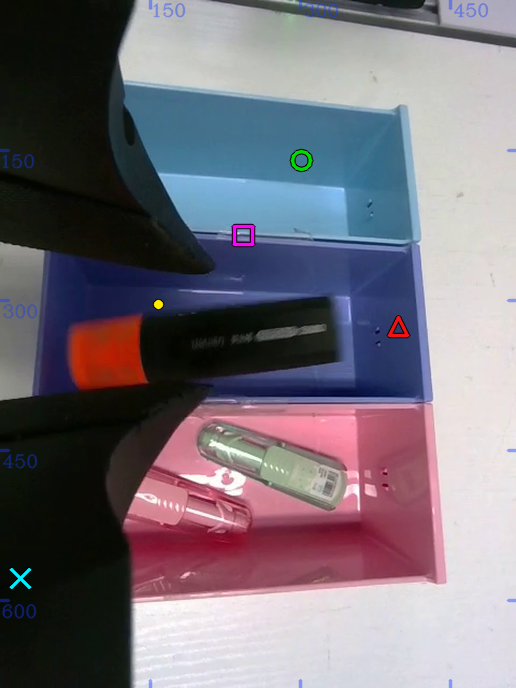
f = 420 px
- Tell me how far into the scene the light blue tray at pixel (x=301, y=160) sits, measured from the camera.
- Around 25.2 cm
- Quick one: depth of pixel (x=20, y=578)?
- Around 3.3 cm
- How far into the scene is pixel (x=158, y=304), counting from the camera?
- Around 24.7 cm
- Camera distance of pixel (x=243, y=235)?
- Around 19.0 cm
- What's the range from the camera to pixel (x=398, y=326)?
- Around 21.1 cm
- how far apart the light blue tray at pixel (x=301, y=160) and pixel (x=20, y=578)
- Around 25.8 cm
